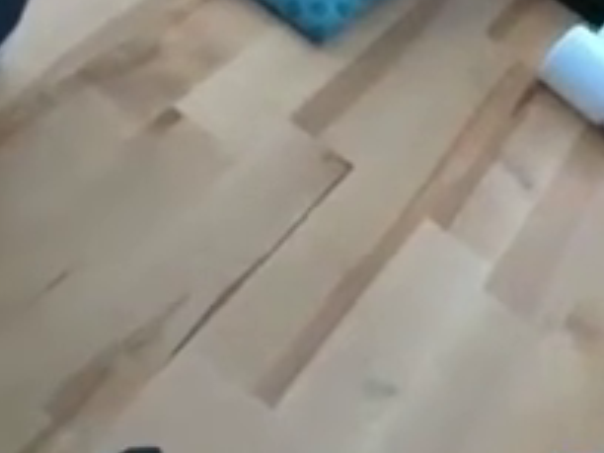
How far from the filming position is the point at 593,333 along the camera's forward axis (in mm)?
477

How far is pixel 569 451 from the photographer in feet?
1.380

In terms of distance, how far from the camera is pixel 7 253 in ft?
1.230

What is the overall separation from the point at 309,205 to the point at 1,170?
0.464 ft

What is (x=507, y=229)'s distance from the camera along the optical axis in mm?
503

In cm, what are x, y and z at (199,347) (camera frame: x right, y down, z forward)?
(-4.1, 4.9, 38.0)

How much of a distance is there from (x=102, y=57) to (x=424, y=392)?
221 mm

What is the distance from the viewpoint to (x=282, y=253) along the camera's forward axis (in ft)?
1.414

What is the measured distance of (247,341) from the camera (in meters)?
0.391

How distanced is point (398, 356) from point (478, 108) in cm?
20.1

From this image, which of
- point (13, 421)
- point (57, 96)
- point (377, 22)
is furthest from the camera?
point (377, 22)

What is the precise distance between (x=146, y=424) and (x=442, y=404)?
133 millimetres

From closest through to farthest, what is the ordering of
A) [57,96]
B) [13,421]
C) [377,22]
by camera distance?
[13,421], [57,96], [377,22]

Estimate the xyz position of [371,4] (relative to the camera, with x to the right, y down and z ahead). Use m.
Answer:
(0.041, -0.131, 0.590)

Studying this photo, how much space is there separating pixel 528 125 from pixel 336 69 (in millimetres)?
123

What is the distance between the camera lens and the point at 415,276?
45.4cm

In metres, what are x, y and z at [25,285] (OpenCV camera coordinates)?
(-0.108, 0.023, 0.368)

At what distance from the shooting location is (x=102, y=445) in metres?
0.336

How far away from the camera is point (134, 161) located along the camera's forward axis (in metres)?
0.432

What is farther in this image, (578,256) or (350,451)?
(578,256)

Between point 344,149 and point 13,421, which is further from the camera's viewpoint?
point 344,149

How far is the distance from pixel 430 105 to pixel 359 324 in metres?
0.174

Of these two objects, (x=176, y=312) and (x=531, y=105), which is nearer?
(x=176, y=312)
